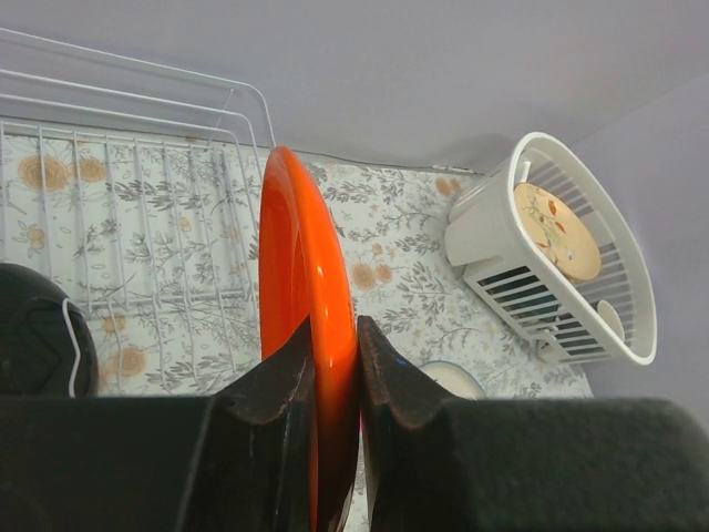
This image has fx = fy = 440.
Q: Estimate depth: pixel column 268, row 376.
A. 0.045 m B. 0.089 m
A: B. 0.089 m
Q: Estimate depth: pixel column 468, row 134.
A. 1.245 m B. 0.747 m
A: B. 0.747 m
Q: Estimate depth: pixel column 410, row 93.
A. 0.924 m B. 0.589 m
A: B. 0.589 m
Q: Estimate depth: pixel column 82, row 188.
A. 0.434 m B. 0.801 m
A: A. 0.434 m
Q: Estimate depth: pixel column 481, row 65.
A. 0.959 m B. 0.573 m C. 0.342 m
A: B. 0.573 m
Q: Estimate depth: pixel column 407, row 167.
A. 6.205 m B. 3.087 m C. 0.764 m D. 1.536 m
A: C. 0.764 m
